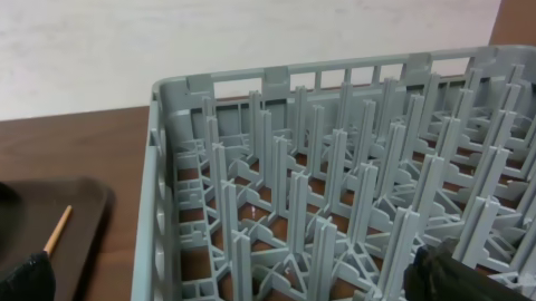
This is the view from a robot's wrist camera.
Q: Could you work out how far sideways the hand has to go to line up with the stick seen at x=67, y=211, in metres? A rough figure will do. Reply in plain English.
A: The lateral offset of the stick seen at x=67, y=211 from the gripper fingertips is 0.16 m left.
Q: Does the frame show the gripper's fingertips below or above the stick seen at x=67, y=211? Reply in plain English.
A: In the frame, the gripper's fingertips are below the stick seen at x=67, y=211.
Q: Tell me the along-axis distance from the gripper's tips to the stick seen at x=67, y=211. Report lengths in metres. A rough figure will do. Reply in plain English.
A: Looking down the gripper's axis, the fingertips are behind the stick seen at x=67, y=211 by 0.24 m.
